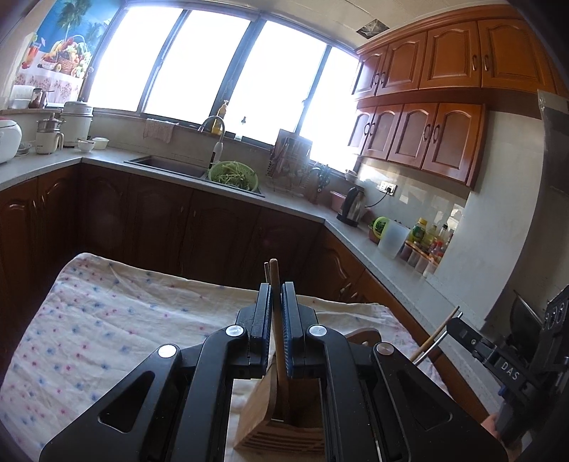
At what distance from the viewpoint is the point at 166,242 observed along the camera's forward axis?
3.583 feet

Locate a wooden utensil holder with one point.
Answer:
[285, 419]

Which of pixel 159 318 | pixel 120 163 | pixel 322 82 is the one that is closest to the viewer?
pixel 159 318

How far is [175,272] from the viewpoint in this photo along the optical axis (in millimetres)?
1173

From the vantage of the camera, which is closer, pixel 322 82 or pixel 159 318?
pixel 159 318

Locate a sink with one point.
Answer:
(167,165)

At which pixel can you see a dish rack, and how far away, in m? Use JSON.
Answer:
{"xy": [288, 156], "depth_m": 1.402}

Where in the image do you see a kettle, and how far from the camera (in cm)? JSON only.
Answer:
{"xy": [352, 206], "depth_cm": 126.8}

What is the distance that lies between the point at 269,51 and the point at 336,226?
1554mm

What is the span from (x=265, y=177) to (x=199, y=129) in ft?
1.889

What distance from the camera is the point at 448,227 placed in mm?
920

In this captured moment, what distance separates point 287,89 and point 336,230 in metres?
1.290

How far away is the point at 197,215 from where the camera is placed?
3.493 ft

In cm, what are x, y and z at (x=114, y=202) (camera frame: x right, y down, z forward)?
(-84.4, -16.4, 93.7)

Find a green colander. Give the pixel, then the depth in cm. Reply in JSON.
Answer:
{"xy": [233, 176], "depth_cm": 127.4}

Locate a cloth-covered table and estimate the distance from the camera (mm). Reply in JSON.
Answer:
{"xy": [107, 320], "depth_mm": 246}

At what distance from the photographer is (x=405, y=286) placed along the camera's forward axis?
0.654m

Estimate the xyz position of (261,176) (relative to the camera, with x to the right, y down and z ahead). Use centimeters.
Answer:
(-8.7, -40.0, 150.1)

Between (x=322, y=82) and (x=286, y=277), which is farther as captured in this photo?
(x=322, y=82)

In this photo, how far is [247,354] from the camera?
0.073 m

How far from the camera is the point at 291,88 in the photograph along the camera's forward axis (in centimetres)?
154.2

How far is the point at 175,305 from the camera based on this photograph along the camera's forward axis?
13.51 inches

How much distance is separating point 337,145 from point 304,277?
1201 millimetres
